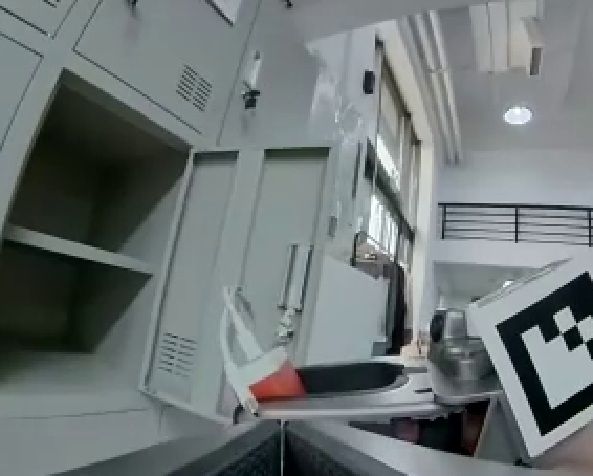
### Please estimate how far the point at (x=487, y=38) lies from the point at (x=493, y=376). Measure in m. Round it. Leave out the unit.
6.06

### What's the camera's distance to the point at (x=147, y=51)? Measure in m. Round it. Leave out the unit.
0.43

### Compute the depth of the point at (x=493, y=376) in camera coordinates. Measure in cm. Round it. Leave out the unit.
12

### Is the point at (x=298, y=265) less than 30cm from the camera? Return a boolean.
False

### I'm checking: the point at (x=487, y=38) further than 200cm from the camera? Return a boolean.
True

